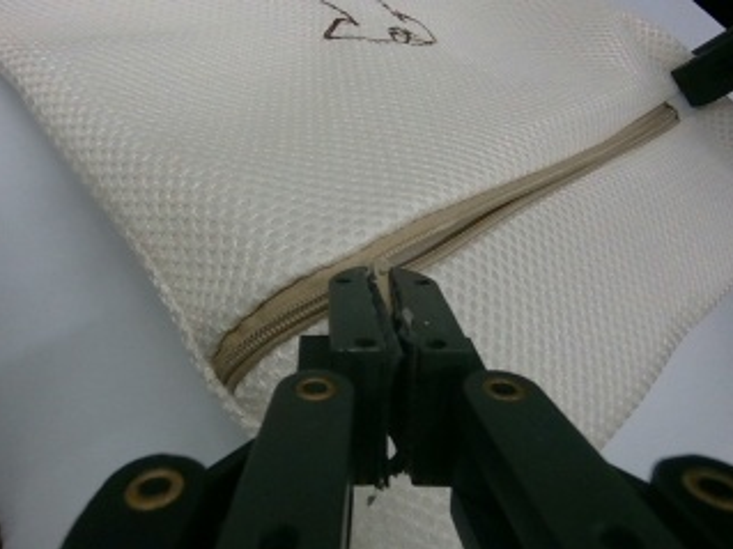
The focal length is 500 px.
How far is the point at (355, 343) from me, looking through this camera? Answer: 8.0 cm
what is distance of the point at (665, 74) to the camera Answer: 27.4 cm
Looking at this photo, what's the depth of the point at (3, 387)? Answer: 14.1 cm
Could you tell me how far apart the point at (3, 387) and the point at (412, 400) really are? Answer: 13.1 cm
